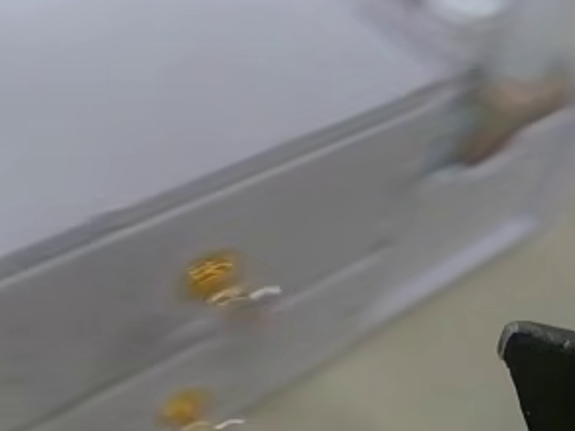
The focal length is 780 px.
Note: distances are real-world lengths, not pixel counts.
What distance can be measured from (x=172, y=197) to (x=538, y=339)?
8.1 centimetres

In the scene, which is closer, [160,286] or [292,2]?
[160,286]

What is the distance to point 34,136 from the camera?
0.527 ft

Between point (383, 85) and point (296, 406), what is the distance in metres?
0.120

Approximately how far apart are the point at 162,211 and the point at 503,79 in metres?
0.168

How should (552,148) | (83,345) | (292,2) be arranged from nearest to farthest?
(83,345) → (292,2) → (552,148)

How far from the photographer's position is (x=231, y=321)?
0.670 feet

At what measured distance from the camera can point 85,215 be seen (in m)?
0.145

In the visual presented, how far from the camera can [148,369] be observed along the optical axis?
0.629 feet

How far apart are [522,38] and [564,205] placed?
13.1cm

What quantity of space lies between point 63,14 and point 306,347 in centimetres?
12.8

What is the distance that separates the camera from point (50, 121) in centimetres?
16.5

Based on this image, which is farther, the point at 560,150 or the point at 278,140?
the point at 560,150

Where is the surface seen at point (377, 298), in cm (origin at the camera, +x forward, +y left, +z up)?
(27.8, -3.1, -2.9)

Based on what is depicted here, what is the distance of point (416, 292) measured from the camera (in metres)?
0.299

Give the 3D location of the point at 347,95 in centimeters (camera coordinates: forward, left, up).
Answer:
(19.2, -1.4, 2.8)

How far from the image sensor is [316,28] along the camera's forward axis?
0.699ft

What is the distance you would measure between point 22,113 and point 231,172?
0.048m

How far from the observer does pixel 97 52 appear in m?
0.188

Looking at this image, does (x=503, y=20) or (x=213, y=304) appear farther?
(x=503, y=20)

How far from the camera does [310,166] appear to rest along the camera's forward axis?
0.181 m

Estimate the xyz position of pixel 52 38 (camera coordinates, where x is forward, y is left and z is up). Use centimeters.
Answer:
(18.9, 5.8, 4.4)

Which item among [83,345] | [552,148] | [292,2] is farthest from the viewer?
[552,148]
